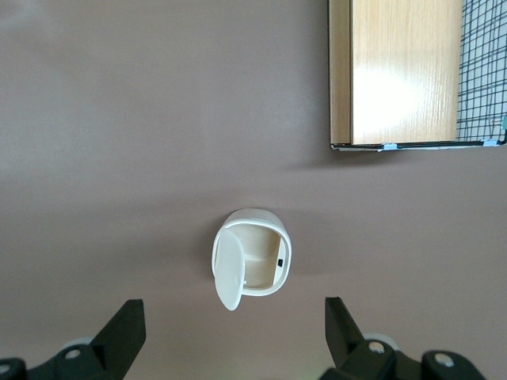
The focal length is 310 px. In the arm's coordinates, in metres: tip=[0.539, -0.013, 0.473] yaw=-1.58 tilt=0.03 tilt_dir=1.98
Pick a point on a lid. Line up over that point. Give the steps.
Lid: pixel (230, 265)
Going straight down, the gripper lands at: (260, 183)
Gap right in the image ≈ -0.051 m
Gap up in the image ≈ -0.122 m
Image right, in the arm's axes = (cos(yaw), sin(yaw)) = (cos(-1.58), sin(-1.58)) = (-0.009, -1.000)
Image up, in the arm's axes = (-sin(yaw), cos(yaw)) = (1.000, -0.009)
Move = gap right · image right + gap up · image up = -0.051 · (-0.009, -1.000) + (-0.122) · (1.000, -0.009) = (-0.122, 0.052) m
New position = tip + move = (0.539, -0.013) + (-0.122, 0.052) = (0.417, 0.039) m
Length of the move = √((-0.122)² + 0.052²) = 0.133 m
Already lined up (within 0.02 m)? 0.133 ≥ 0.02, so no
